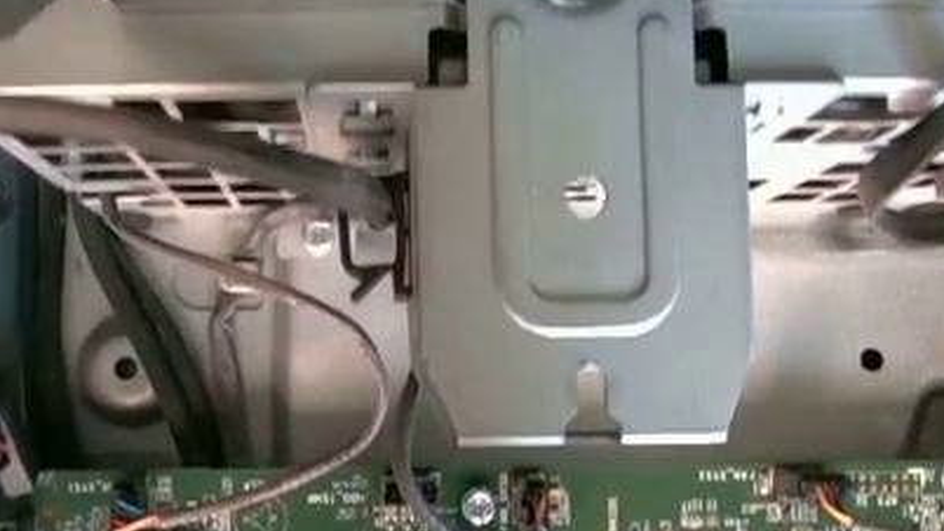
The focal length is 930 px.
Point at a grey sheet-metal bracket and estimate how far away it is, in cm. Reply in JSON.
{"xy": [583, 304], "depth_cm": 13.3}
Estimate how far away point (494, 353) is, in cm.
13.3
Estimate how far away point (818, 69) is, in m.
0.137
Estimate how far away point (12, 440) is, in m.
0.197
